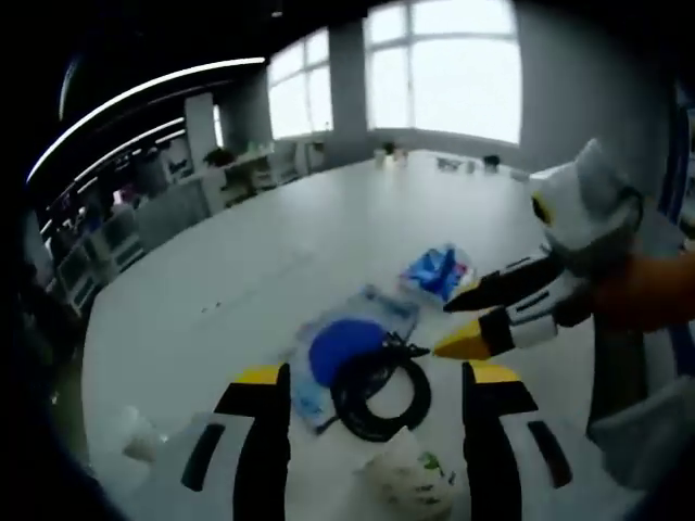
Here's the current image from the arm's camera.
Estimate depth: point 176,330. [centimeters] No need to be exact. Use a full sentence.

Point 176,330 is at a depth of 31 centimeters.

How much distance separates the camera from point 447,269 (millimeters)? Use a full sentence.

The distance from the camera to point 447,269 is 392 millimeters.

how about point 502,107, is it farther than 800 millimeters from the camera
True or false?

true

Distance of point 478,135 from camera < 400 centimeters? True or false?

true

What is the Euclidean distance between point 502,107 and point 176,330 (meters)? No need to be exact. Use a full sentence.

distance from point 502,107 to point 176,330 is roughly 2.52 meters

